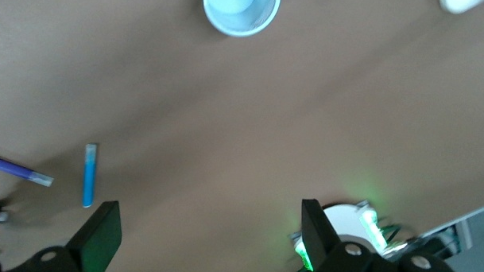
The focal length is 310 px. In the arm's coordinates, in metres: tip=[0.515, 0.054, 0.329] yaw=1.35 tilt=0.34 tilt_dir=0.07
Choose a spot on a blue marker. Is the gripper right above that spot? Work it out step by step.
Blue marker: pixel (90, 149)
Where the gripper would land: (199, 39)
Error right in the picture ~ -0.190 m
Error up in the picture ~ -0.180 m
Picture right, in the arm's axes = (cos(yaw), sin(yaw)) = (cos(1.35), sin(1.35)) = (0.219, 0.976)
Picture up, in the arm's axes = (-sin(yaw), cos(yaw)) = (-0.976, 0.219)
Move = error right * picture right + error up * picture up = -0.190 * (0.219, 0.976) + (-0.180) * (-0.976, 0.219) = (0.134, -0.225) m
Goal = tip + move = (0.515, 0.054) + (0.134, -0.225) = (0.649, -0.171) m
Length of the move = sqrt(0.134**2 + (-0.225)**2) = 0.262 m
Lined up (within 0.02 m)? 0.262 >= 0.02, so no
